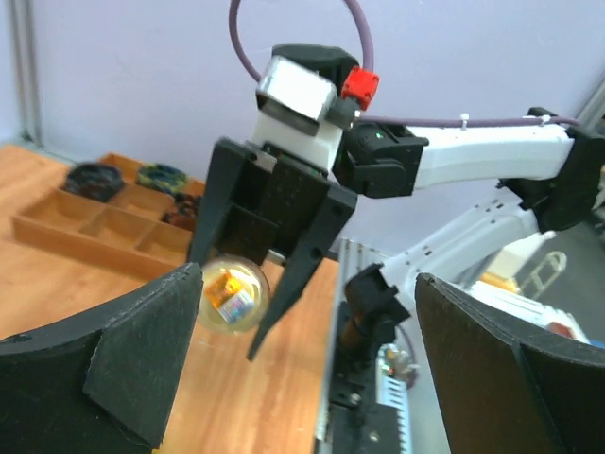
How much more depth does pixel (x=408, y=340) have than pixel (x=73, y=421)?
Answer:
552 millimeters
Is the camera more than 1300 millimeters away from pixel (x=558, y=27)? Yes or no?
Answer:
no
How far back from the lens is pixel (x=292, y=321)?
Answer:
595 millimeters
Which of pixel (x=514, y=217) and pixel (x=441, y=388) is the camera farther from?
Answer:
pixel (x=514, y=217)
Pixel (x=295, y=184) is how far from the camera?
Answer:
252 millimeters
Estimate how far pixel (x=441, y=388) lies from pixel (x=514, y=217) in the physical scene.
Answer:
382 millimeters
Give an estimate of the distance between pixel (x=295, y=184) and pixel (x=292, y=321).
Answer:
387 millimeters
